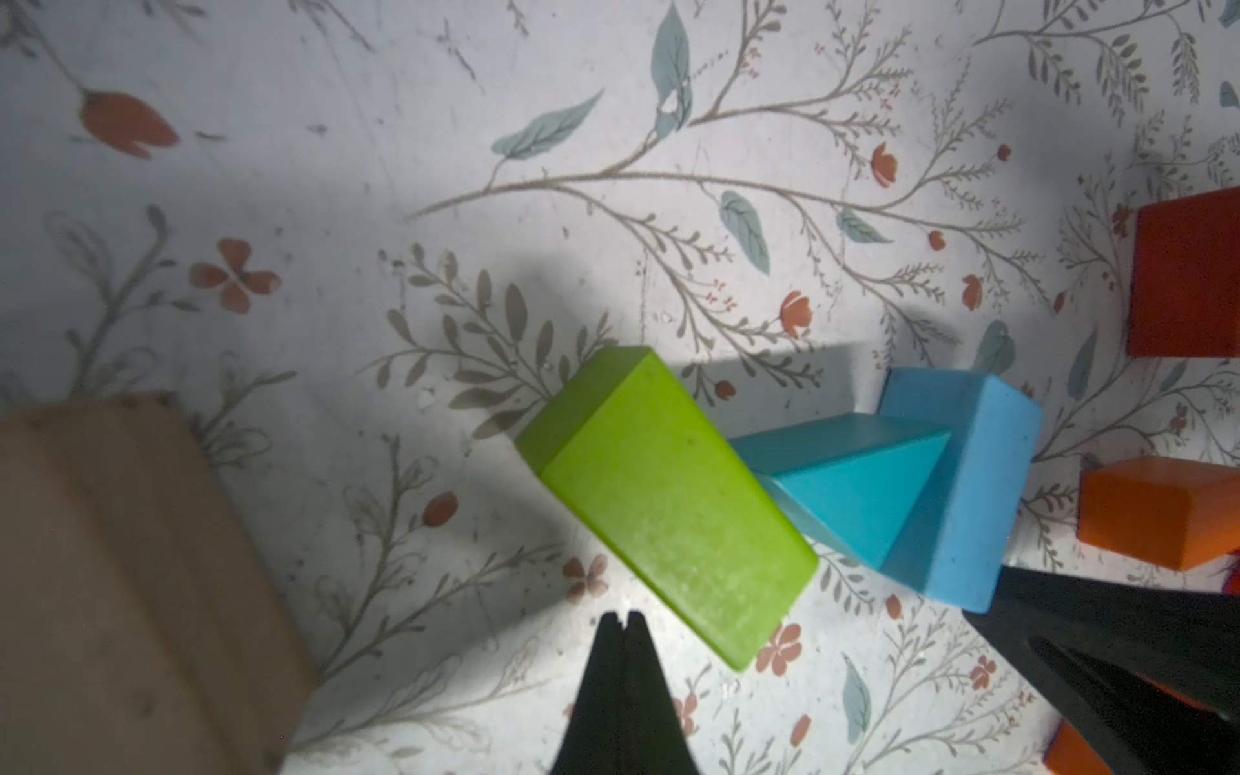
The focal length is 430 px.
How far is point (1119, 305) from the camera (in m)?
0.181
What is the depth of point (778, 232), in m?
0.117
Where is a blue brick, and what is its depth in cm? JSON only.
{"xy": [841, 469], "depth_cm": 9.6}
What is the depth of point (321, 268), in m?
0.081
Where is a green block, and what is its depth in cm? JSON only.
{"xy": [622, 445], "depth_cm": 7.6}
